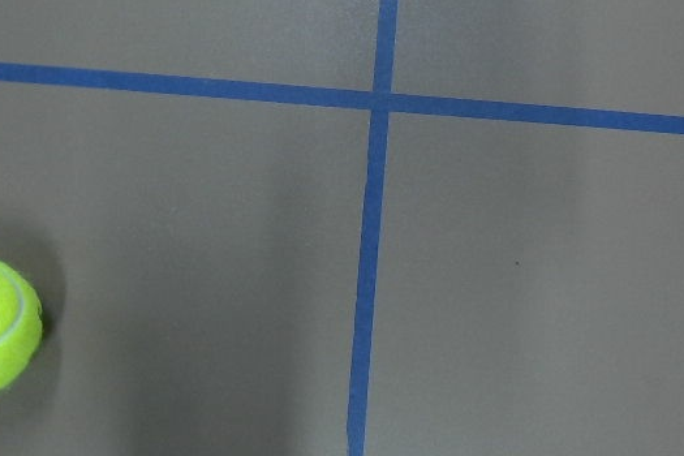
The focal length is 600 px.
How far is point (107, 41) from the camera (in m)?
0.329
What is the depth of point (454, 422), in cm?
33.0
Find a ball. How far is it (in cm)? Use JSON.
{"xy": [12, 326], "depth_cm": 27.7}
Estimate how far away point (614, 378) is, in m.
0.334
